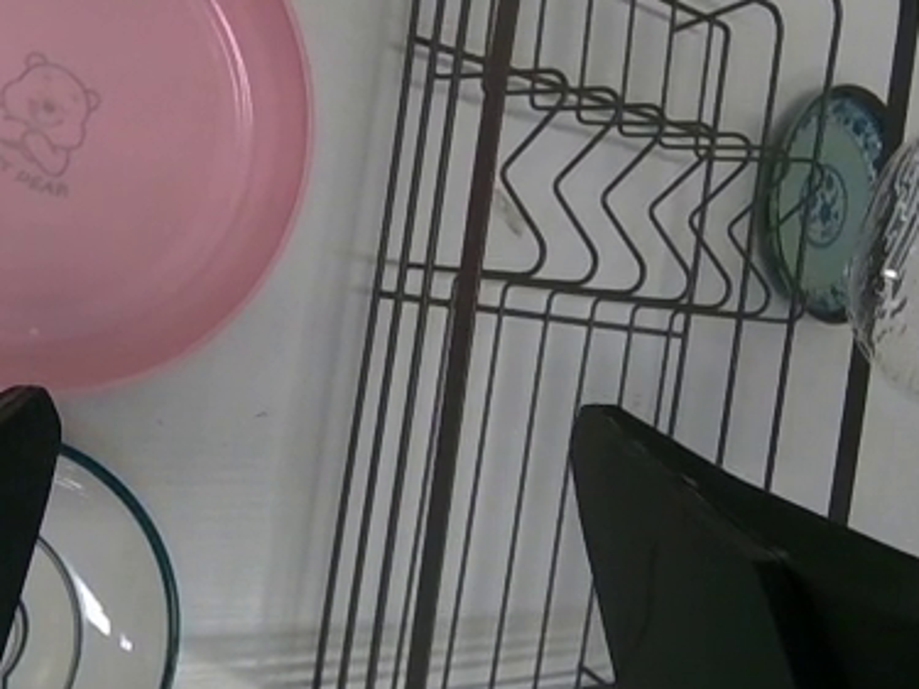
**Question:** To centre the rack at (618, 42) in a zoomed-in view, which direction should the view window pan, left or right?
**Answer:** Right

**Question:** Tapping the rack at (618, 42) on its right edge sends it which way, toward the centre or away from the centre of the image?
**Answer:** Toward the centre

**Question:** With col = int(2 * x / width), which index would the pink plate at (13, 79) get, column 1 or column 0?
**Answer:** Column 0

